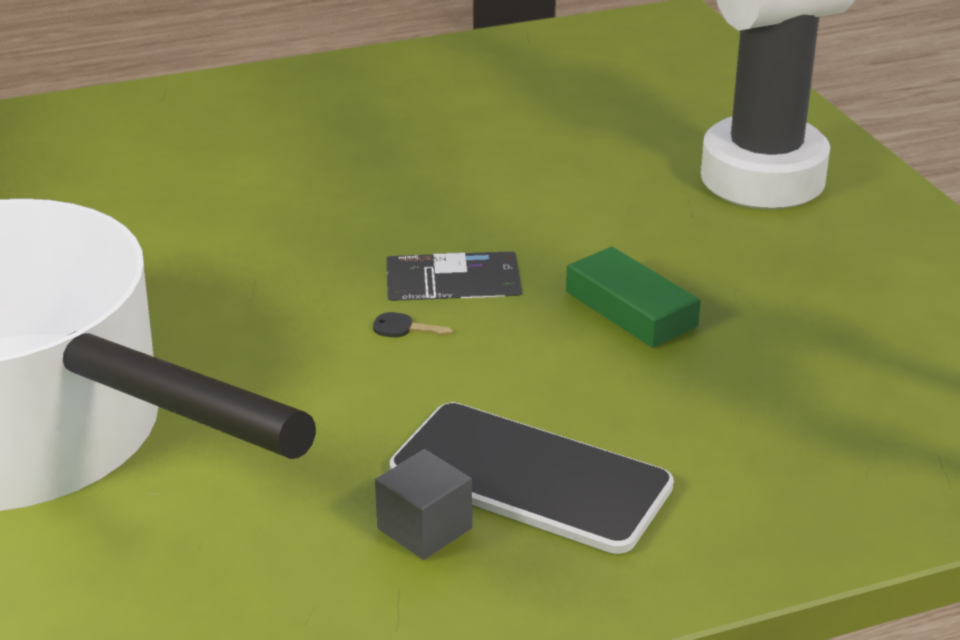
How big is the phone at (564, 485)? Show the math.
True size: about 14.3 cm
Edge pixels: (414, 433), (653, 516)
Apparent size = sqrt((653 - 414)^2 + (516 - 433)^2) = 253 px
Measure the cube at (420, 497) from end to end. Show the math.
True size: about 4.8 cm
Edge pixels: (399, 465), (450, 542)
Apparent size = sqrt((450 - 399)^2 + (542 - 465)^2) = 92 px
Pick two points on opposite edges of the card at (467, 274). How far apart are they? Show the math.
True size: about 8.5 cm
Edge pixels: (387, 278), (518, 273)
Apparent size = sqrt((518 - 387)^2 + (278 - 273)^2) = 131 px
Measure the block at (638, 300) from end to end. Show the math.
True size: about 8.5 cm
Edge pixels: (575, 262), (688, 330)
Apparent size = sqrt((688 - 575)^2 + (330 - 262)^2) = 132 px
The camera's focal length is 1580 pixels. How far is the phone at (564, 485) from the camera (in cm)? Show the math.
Depth = focal length * true size / apparent size = 1580 * 14.3 / 253 = 89.3 cm
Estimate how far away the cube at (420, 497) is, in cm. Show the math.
Depth = focal length * true size / apparent size = 1580 * 4.8 / 92 = 82.4 cm
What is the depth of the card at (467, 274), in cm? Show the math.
Depth = focal length * true size / apparent size = 1580 * 8.5 / 131 = 102.5 cm
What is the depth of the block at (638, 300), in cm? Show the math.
Depth = focal length * true size / apparent size = 1580 * 8.5 / 132 = 101.7 cm
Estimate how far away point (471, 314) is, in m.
0.992
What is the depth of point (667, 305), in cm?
95.9
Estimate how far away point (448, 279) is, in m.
1.025
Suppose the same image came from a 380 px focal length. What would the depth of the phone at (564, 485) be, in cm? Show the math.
Depth = focal length * true size / apparent size = 380 * 14.3 / 253 = 21.5 cm
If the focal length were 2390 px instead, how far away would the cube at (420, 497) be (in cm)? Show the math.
Depth = focal length * true size / apparent size = 2390 * 4.8 / 92 = 124.7 cm
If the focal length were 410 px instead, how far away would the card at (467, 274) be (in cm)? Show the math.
Depth = focal length * true size / apparent size = 410 * 8.5 / 131 = 26.6 cm
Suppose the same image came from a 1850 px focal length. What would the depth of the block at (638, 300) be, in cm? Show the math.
Depth = focal length * true size / apparent size = 1850 * 8.5 / 132 = 119.1 cm
